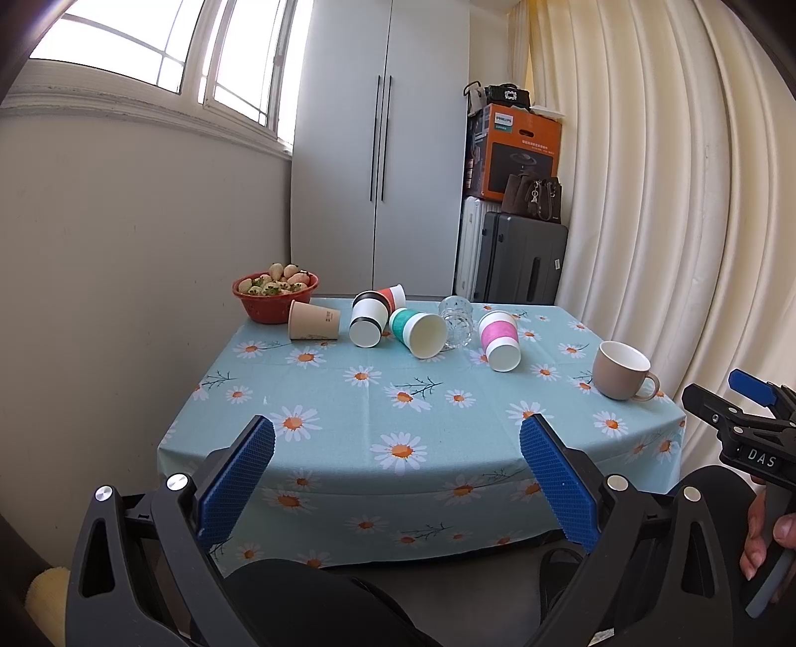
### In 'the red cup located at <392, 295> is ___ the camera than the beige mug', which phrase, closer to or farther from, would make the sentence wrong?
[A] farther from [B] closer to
B

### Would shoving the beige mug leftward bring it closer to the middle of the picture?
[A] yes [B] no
A

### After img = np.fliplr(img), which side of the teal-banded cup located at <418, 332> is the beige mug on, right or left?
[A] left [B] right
A

